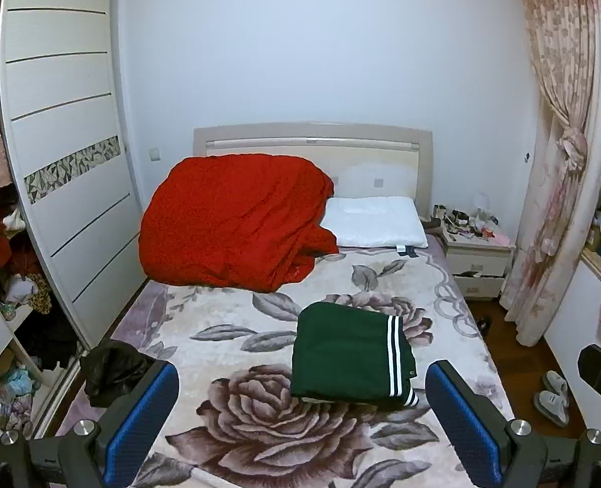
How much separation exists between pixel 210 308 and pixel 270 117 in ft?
3.346

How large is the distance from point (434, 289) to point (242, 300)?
0.703 metres

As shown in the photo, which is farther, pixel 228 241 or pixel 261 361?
pixel 228 241

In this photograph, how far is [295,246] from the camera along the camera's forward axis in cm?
120.2

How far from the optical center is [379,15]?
120.5cm

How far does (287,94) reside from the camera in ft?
4.758

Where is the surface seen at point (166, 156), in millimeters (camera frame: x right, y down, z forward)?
(-780, -529, 1650)

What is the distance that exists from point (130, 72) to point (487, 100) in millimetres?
1994

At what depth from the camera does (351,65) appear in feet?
4.433

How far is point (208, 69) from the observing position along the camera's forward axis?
139.9cm

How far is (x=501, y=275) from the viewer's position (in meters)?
1.461

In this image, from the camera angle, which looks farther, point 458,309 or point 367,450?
point 458,309

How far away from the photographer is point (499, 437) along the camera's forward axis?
0.217 feet

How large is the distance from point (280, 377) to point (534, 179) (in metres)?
1.678

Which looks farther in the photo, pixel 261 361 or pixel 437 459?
pixel 261 361

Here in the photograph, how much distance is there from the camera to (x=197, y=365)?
2.639ft

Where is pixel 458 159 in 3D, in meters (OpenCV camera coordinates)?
(0.874, -0.490, 1.525)

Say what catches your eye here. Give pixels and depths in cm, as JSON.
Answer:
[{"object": "nightstand", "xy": [478, 253], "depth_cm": 140.7}, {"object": "crumpled black garment", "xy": [113, 368], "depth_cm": 70.5}, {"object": "red duvet", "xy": [233, 223], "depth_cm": 118.4}, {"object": "white wardrobe", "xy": [67, 158], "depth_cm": 113.1}, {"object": "flowered bedspread", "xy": [277, 439], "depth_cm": 59.7}]
